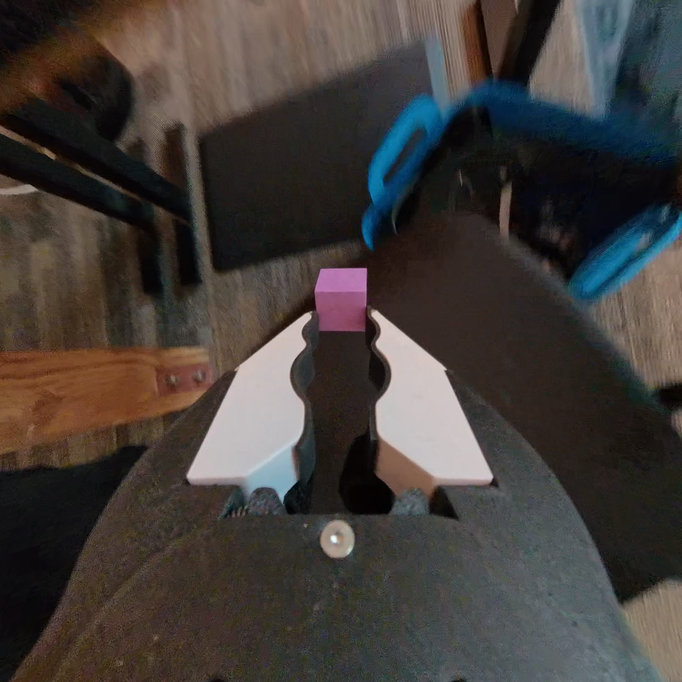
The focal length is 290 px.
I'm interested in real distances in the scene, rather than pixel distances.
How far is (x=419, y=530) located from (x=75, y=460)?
1.654 m

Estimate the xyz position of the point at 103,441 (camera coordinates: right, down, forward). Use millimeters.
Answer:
(-948, 401, 1140)

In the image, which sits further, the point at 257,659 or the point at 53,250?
the point at 53,250

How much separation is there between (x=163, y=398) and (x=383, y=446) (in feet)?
2.975

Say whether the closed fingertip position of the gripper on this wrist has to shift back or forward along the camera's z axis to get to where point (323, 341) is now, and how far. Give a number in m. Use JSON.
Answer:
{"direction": "forward", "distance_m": 0.204}

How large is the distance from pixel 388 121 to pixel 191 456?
3.276 ft

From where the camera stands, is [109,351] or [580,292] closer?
[580,292]

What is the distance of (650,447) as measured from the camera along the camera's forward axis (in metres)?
0.261

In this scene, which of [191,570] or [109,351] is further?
[109,351]

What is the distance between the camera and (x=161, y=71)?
104.3cm

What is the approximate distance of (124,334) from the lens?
111.0cm

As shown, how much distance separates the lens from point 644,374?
0.650 m

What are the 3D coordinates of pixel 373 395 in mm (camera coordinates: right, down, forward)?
(39, 64, 336)

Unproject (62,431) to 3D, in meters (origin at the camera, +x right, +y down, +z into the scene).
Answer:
(-0.569, 0.185, 0.585)

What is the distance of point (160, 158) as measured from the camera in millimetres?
1048

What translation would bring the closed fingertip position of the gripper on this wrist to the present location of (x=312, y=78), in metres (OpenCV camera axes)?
(-0.088, -0.789, 0.723)

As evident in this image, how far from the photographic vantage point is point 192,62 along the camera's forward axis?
100.5cm

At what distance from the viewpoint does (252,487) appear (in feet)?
0.206

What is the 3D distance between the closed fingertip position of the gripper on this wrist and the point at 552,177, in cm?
66.8

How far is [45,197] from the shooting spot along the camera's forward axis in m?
1.233

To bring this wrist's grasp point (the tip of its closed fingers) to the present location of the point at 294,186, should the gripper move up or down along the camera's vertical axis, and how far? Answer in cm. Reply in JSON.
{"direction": "up", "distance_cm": 46.9}

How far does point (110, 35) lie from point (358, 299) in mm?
1758

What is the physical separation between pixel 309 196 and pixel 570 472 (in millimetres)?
890

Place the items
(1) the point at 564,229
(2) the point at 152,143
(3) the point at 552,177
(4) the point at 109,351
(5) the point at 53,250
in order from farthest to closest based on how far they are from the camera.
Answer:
(5) the point at 53,250
(2) the point at 152,143
(4) the point at 109,351
(1) the point at 564,229
(3) the point at 552,177

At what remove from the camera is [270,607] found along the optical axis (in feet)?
0.137

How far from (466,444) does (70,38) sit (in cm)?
28.7

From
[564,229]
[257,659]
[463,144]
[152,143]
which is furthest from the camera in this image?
[152,143]
